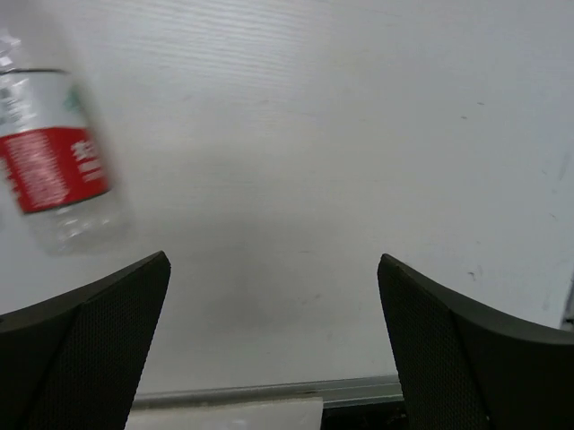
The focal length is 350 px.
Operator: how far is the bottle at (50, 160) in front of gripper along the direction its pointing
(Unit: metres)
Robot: 0.098 metres
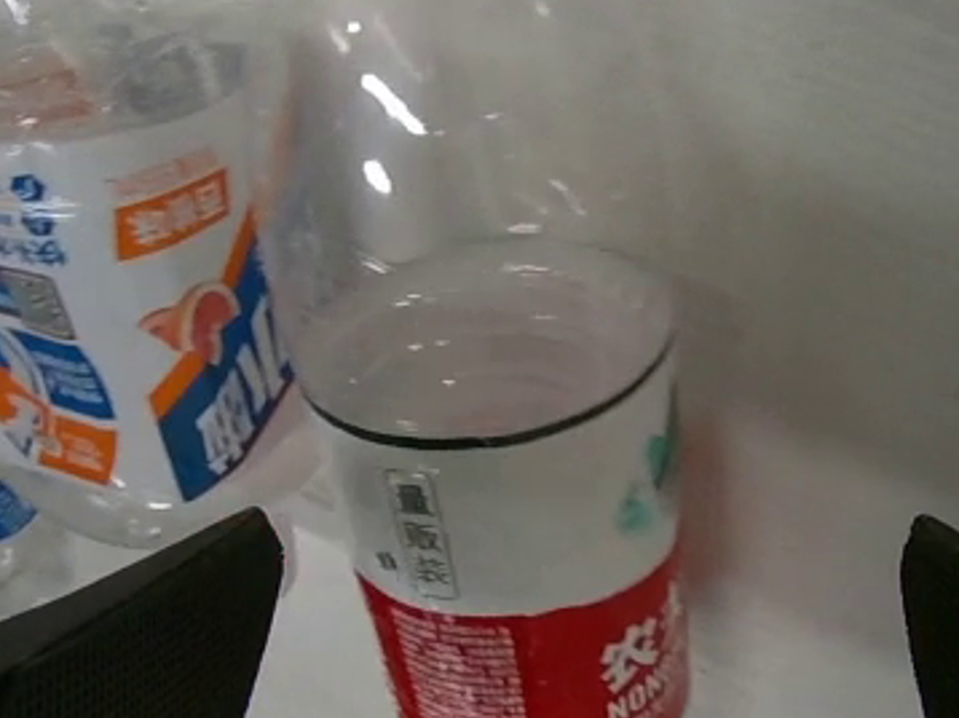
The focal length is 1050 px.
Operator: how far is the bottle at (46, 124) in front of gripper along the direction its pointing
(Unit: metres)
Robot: 0.053 metres
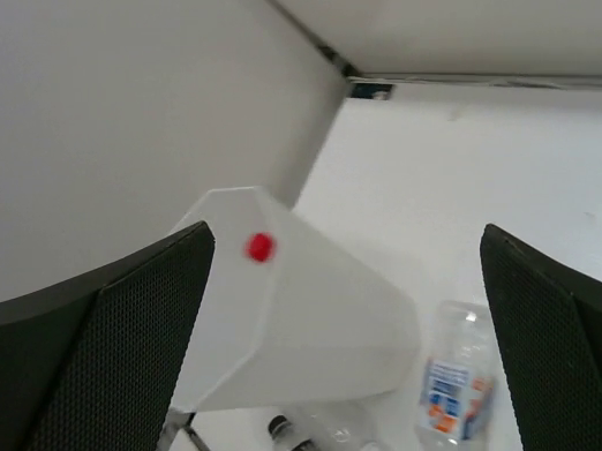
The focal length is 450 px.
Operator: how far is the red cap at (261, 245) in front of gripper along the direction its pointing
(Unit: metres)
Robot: 0.189 metres
